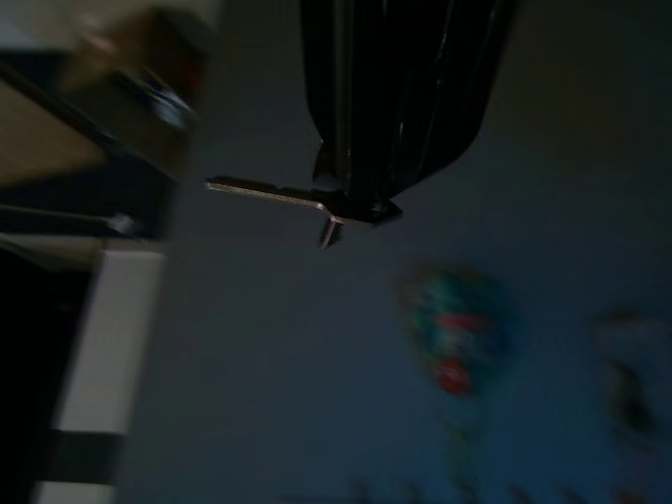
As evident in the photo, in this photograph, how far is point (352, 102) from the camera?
73mm

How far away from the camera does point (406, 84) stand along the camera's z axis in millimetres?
70

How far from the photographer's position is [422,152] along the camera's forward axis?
0.272 ft

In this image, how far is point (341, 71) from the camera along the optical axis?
6.9 cm

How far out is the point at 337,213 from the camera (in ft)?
0.351

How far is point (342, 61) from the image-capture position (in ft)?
0.222
